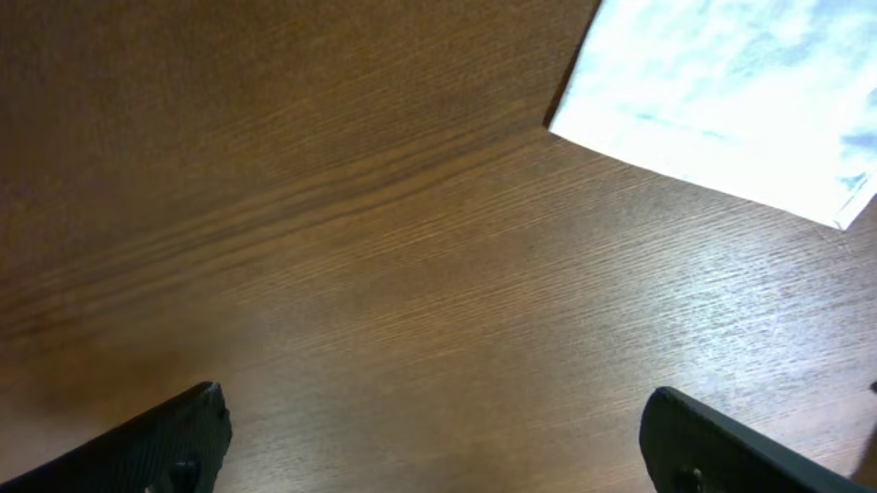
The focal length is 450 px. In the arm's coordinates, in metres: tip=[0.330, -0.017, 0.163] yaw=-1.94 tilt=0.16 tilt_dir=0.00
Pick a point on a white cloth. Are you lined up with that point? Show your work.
White cloth: at (720, 95)
Spot straight below the gripper: (453, 222)
Error right in the picture ≈ 0.138 m
Error up in the picture ≈ 0.073 m
Picture right, in the arm's axes = (cos(yaw), sin(yaw)) = (cos(-1.94), sin(-1.94)) = (-0.361, -0.933)
Picture up, in the arm's axes = (-sin(yaw), cos(yaw)) = (0.933, -0.361)
Move = error right · picture right + error up · picture up = 0.138 · (-0.361, -0.933) + 0.073 · (0.933, -0.361) = (0.018, -0.155) m
Target = tip + move = (0.330, -0.017) + (0.018, -0.155) = (0.348, -0.172) m
Distance to move = √(0.018² + (-0.155)²) = 0.156 m
Lined up (within 0.02 m)? 0.156 ≥ 0.02, so no
